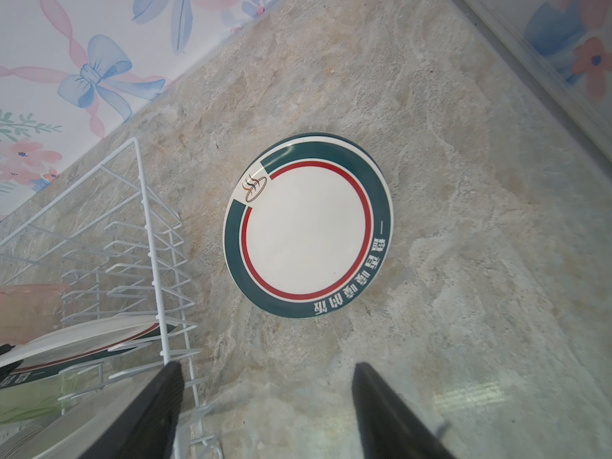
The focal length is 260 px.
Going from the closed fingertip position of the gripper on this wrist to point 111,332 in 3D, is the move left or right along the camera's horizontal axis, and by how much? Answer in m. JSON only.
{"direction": "left", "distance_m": 0.162}

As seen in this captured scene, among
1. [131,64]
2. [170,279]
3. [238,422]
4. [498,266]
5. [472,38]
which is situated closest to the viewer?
[498,266]

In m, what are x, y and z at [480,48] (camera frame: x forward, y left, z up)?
(0.280, -0.167, 0.165)

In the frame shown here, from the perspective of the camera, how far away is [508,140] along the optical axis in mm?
255

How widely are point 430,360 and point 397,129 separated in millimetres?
206

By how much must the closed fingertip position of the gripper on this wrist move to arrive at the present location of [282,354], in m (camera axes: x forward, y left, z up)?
(0.171, 0.010, -0.070)

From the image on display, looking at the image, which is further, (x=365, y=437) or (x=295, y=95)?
(x=295, y=95)

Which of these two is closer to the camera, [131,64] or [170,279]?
[170,279]

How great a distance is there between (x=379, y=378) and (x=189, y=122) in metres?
0.42

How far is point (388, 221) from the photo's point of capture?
0.24 metres

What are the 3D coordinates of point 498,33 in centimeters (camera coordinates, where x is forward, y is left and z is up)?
(29.6, -19.3, 18.7)

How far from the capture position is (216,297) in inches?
11.82

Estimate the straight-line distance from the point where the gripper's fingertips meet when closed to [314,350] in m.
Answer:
0.18

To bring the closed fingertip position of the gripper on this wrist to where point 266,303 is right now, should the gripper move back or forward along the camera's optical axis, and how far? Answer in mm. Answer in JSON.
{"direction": "forward", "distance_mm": 160}

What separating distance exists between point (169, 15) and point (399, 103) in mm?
364

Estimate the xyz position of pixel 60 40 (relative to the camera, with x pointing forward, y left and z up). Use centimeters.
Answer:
(33.0, 36.4, 26.5)

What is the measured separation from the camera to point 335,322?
25.8cm

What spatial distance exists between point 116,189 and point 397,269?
45.2cm

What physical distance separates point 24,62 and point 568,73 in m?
0.68

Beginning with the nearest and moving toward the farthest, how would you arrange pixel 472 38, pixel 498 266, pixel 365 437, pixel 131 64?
1. pixel 365 437
2. pixel 498 266
3. pixel 472 38
4. pixel 131 64

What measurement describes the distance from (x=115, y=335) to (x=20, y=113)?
46.3 centimetres

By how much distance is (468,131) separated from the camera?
0.27 metres

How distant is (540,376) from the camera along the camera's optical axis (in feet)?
0.70

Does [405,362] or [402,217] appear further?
[402,217]

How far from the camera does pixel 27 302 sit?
287 mm

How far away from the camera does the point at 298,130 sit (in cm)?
32.0

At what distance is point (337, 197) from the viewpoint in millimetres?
272
